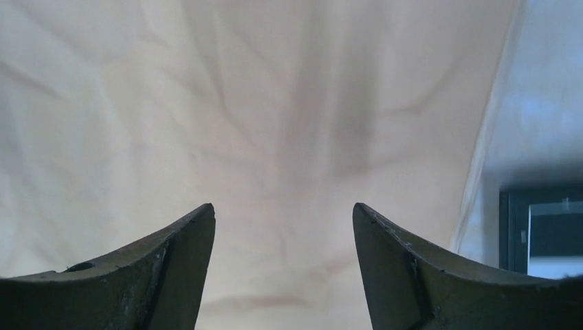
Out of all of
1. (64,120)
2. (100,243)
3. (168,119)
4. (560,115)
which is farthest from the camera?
(100,243)

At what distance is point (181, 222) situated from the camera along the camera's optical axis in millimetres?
113

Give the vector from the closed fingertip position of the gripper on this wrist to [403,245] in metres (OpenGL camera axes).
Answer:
(0.038, -0.003, 0.058)

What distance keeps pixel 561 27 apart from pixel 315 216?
0.188 m

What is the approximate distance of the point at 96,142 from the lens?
0.844ft

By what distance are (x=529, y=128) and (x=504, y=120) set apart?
15mm

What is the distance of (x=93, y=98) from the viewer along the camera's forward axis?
244 mm

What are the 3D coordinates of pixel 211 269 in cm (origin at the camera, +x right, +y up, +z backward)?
(-7.4, -9.4, -27.2)

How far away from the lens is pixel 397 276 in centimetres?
8.9

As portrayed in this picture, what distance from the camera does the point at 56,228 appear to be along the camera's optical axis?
0.302m

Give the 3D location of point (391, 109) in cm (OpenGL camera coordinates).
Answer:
(6.6, 3.8, -19.6)

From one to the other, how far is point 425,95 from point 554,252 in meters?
0.125

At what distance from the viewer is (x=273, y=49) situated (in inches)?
7.91

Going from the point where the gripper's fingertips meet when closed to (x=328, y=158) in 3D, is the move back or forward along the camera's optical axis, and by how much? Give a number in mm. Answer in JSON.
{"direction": "forward", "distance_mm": 66}

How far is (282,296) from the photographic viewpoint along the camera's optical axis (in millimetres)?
263

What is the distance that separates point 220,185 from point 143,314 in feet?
0.560

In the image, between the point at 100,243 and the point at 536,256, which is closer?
the point at 536,256

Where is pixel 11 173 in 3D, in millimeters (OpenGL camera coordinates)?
(-279, -6, -292)

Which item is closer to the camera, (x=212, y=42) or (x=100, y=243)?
(x=212, y=42)

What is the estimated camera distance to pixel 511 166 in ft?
0.624

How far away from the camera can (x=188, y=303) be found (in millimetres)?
107

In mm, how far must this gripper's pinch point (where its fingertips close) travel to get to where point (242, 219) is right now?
108

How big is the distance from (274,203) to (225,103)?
8.5 cm

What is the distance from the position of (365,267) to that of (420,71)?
12.9 cm

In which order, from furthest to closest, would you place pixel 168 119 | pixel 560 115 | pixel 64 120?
pixel 64 120 > pixel 168 119 > pixel 560 115

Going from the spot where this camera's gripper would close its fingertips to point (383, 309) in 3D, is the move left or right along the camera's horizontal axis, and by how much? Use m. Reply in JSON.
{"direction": "right", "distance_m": 0.035}
